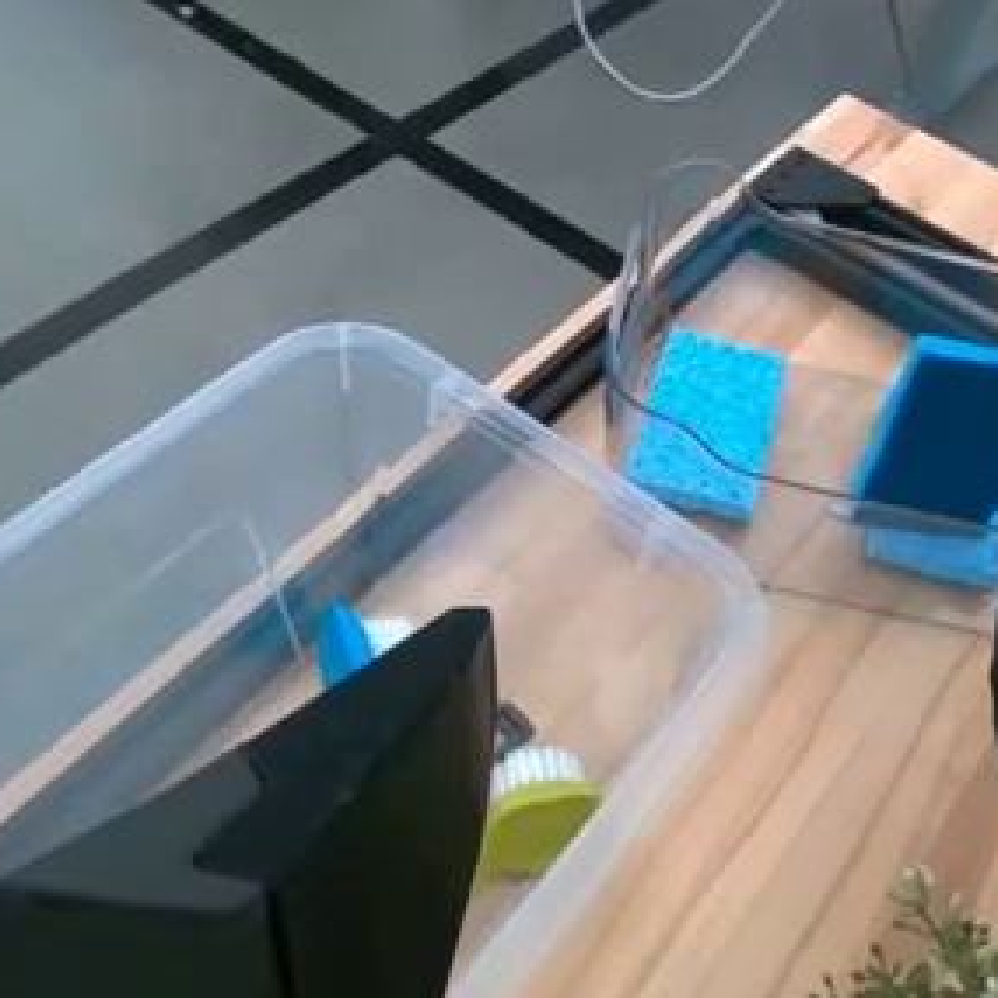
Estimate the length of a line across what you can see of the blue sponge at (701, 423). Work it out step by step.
True size ~ 5.6 cm
Endpoints: (657, 411), (768, 443)
Size in pixels = sqrt((768 - 657)**2 + (443 - 411)**2) = 116 px
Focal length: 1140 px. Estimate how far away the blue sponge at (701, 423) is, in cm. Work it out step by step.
Depth = focal length * true size / size in pixels = 1140 * 5.6 / 116 = 55.0 cm
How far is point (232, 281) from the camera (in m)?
1.742
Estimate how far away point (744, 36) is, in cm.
240.9
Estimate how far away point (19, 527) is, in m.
0.311
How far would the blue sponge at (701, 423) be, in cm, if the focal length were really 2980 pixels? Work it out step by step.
Depth = focal length * true size / size in pixels = 2980 * 5.6 / 116 = 143.9 cm
